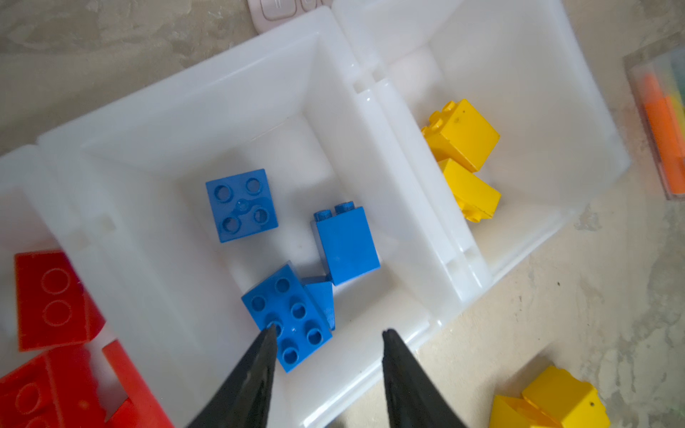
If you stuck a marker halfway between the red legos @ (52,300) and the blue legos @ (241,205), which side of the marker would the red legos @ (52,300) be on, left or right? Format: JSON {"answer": "left"}
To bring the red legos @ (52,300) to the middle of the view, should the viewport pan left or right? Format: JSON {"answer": "left"}
